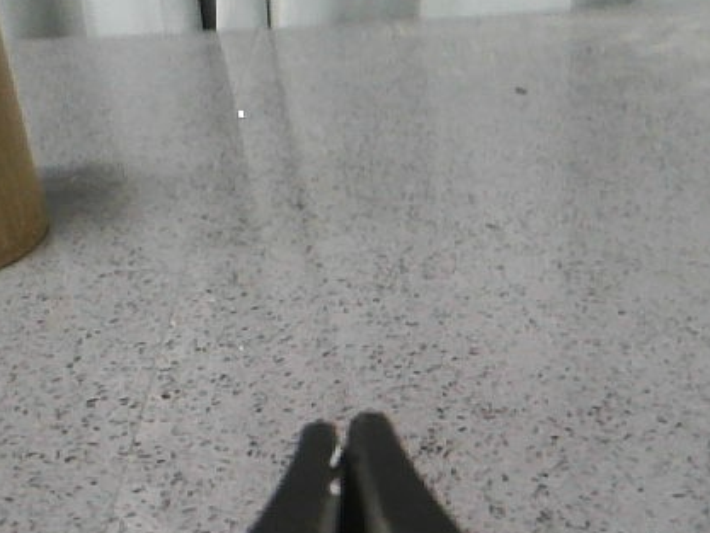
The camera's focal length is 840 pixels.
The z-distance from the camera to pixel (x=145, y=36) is 63.7 cm.
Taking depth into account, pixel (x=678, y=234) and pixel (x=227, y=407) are 18.8 cm apart.
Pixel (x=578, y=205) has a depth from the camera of 35.3 cm.
